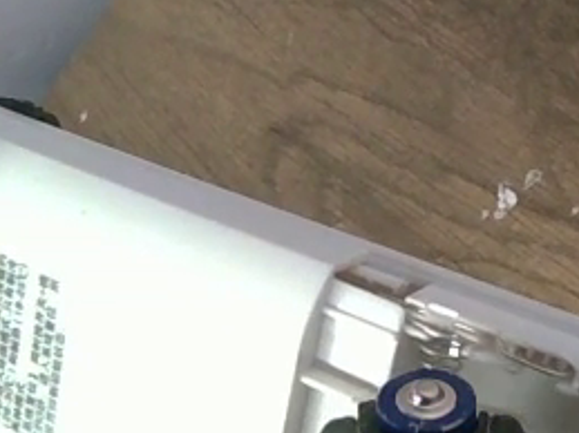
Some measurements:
### Depth estimate for the spot at (343,376), please.
11 centimetres.

### Quick one: depth of the spot at (153,12)?
57 centimetres.

### The spot at (434,378) vs the spot at (92,5), which is nearer the lens?
The spot at (434,378).

### what is distance of the spot at (164,275) to the camera
12 centimetres.

### how far apart the spot at (343,376) and the spot at (153,12)
49 centimetres.

### Between the spot at (412,398) and the spot at (57,215), which is further from where the shot was taken?
The spot at (57,215).

